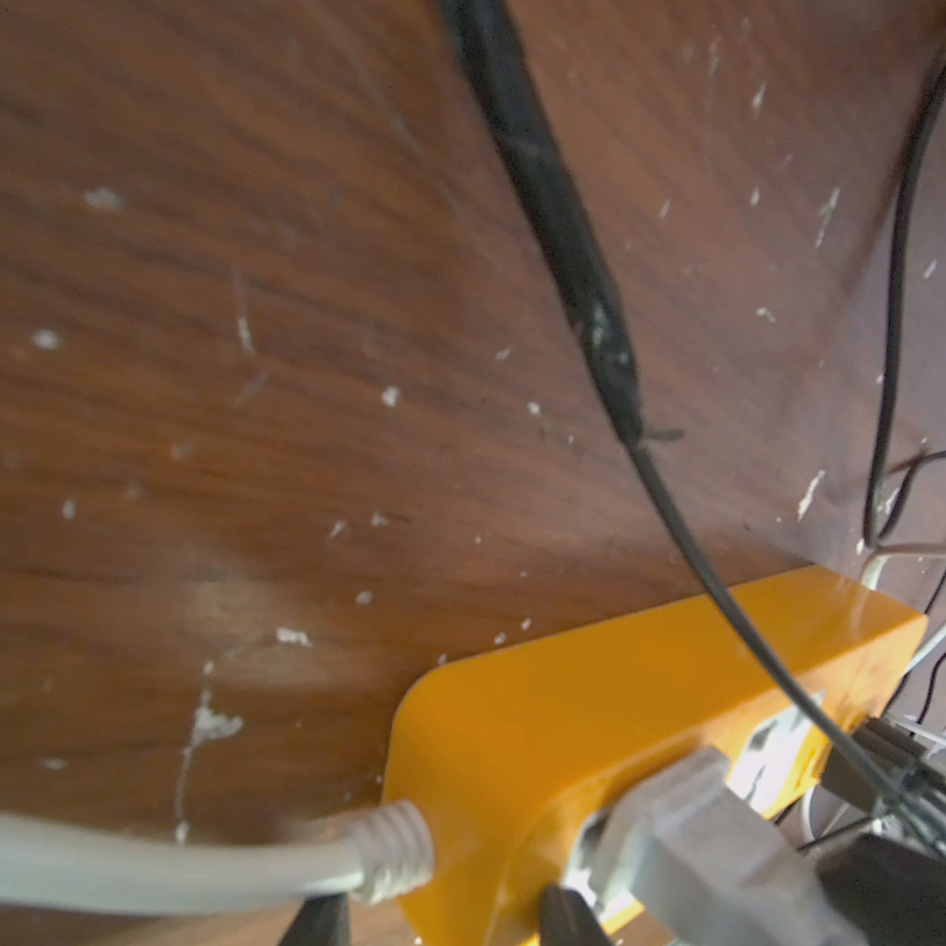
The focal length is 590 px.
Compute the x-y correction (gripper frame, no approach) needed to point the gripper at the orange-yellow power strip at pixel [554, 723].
right by 0.8 inches / up by 0.8 inches
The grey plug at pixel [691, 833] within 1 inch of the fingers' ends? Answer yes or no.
no
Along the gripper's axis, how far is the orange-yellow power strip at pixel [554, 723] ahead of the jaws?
0.5 inches
